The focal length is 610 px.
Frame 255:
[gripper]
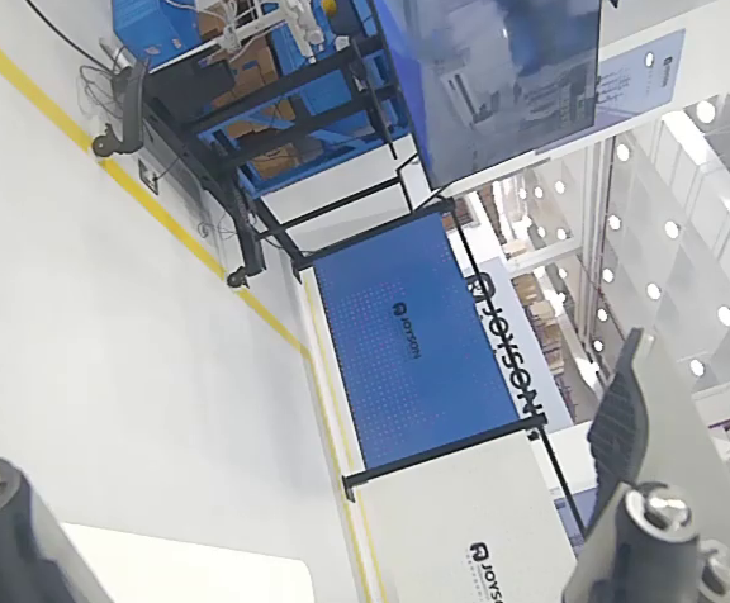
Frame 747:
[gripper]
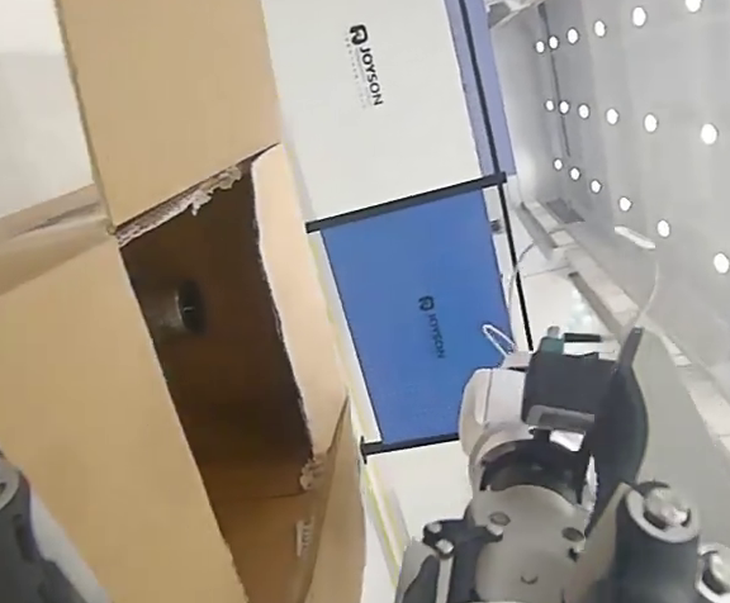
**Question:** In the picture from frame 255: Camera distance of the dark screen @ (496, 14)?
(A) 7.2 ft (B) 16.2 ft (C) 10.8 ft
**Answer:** (A) 7.2 ft

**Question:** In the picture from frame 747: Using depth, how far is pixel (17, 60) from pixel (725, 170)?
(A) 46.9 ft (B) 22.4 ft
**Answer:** (B) 22.4 ft

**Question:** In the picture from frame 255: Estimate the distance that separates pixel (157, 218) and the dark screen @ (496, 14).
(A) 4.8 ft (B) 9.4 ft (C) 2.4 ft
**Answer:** (A) 4.8 ft

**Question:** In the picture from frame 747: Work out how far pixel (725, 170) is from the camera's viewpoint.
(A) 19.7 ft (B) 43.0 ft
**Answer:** (A) 19.7 ft

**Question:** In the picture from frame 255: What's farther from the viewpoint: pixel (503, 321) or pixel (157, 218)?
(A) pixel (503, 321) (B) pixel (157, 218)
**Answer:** (A) pixel (503, 321)

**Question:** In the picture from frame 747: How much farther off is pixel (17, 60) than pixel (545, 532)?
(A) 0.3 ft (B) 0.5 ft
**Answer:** (A) 0.3 ft

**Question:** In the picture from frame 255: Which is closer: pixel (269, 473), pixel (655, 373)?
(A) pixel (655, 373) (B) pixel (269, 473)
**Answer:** (A) pixel (655, 373)

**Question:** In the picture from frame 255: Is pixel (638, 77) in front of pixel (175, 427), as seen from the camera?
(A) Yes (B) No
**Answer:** (B) No

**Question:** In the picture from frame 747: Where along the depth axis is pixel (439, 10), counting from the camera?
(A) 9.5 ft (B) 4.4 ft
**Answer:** (A) 9.5 ft

